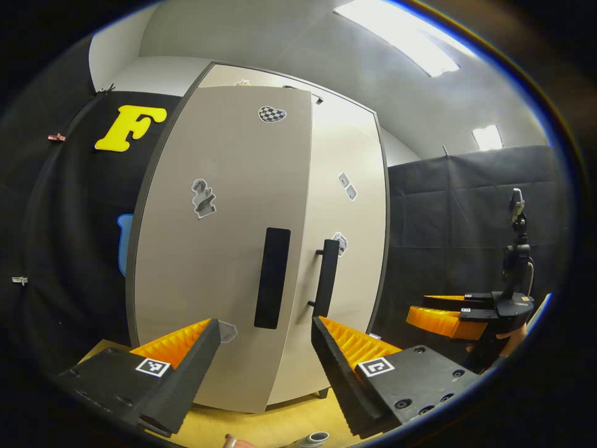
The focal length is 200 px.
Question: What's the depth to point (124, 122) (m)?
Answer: It's roughly 0.538 m from the lens.

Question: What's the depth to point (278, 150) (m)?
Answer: It's 0.303 m away.

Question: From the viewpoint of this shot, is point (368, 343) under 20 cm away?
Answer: yep

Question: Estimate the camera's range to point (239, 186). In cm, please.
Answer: Roughly 28.7 cm.

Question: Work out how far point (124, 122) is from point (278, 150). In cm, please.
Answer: Roughly 89.5 cm in a straight line.

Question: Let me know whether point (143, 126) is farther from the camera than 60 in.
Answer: nope

